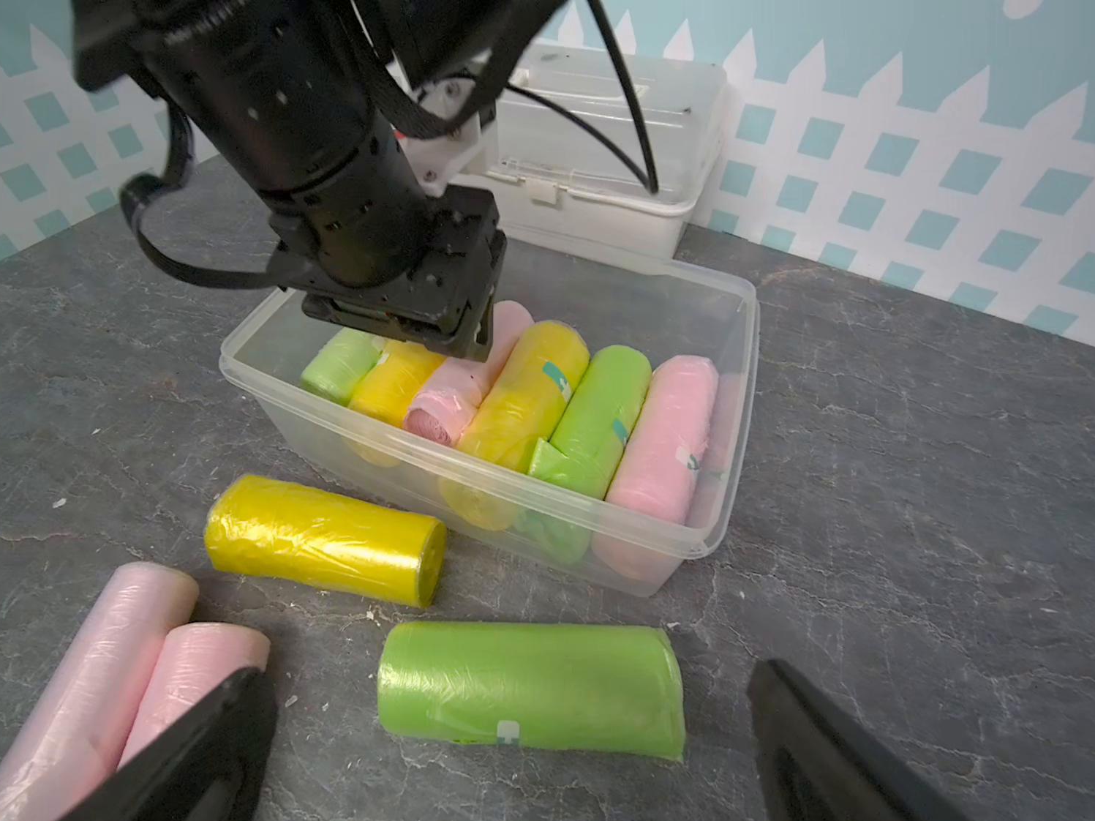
Say the depth of the storage box at pixel (660, 306). Report lengths in millimetres. Reply in plain English. Answer: Estimated at 367 mm.
Figure out the length of the green roll at pixel (553, 687). Report lengths in millimetres. Reply in plain English. Answer: It comes to about 142 mm.
How far is the yellow roll at pixel (314, 538) from the storage box at pixel (660, 306)? Report lengths in millimetres. Reply in plain English. Answer: Around 279 mm, point to point.
What's farther from the viewpoint: the yellow roll at pixel (314, 538) or the green roll at pixel (553, 687)? Reply in plain English. Answer: The yellow roll, by depth.
